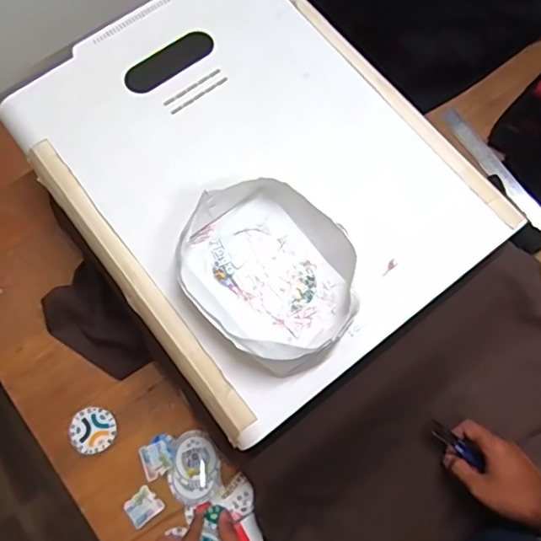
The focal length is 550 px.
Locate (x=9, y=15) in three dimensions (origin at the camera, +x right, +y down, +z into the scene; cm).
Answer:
(-51.7, -50.5, 108.9)

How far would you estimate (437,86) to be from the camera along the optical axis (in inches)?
31.46

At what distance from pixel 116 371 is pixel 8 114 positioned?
1.129 feet

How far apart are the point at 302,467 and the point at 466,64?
0.585m

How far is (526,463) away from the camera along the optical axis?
23.49 inches

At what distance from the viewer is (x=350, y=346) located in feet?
1.844

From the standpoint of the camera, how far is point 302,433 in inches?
26.20

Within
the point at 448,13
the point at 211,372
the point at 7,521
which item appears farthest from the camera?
the point at 7,521

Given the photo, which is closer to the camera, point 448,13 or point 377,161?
point 377,161

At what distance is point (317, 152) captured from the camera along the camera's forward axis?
0.654m

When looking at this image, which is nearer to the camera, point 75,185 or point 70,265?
point 75,185

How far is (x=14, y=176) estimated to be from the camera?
83.9 cm

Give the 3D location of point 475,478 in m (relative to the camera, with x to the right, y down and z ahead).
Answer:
(0.227, 0.230, 0.607)

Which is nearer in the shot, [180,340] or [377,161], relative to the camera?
[180,340]

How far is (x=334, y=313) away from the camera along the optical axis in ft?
1.885

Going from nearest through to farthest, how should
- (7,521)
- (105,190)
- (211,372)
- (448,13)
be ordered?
(211,372) < (105,190) < (448,13) < (7,521)

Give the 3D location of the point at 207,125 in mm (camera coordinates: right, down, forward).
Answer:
(-75, -175, 660)

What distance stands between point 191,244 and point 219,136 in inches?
5.79

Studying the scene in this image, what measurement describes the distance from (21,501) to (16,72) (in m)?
1.058

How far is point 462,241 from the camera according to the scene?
59.6cm

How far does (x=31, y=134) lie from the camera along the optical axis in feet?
2.131

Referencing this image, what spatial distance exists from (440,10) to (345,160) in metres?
0.263

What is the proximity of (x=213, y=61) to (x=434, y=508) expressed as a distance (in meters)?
0.612
